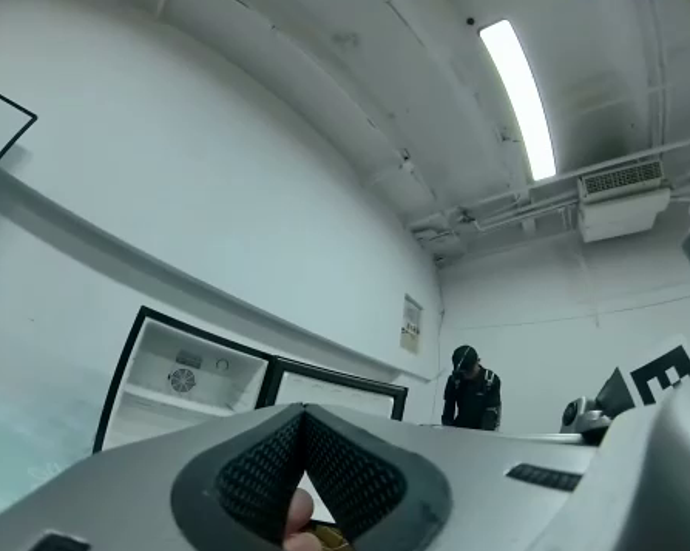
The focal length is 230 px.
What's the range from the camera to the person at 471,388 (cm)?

155.5 centimeters

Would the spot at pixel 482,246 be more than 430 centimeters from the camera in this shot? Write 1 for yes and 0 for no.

0

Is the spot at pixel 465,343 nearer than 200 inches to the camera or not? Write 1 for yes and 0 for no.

1

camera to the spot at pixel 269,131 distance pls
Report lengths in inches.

56.4 inches

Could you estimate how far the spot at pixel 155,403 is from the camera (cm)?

52.8 centimeters

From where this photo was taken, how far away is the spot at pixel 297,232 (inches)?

56.9 inches

